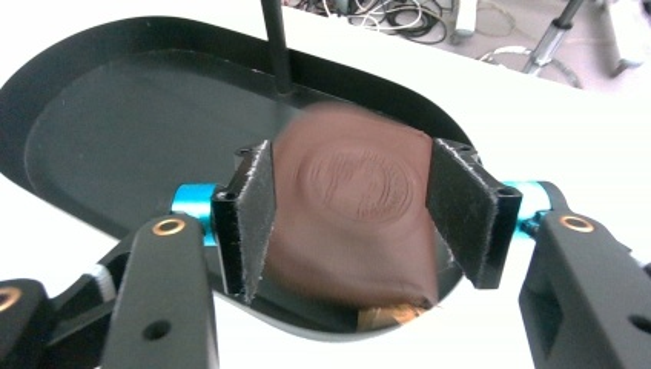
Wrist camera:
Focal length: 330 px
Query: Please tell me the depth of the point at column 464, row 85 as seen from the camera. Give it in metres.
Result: Depth: 0.270 m.
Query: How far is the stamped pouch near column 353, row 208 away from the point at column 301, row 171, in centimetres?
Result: That's roughly 3.3 cm.
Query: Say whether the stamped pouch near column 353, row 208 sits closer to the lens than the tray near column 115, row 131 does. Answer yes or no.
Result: yes
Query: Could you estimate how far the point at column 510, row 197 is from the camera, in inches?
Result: 3.0 in from the camera.
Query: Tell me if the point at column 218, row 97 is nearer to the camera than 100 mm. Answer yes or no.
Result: no
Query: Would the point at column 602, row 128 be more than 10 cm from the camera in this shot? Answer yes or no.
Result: yes
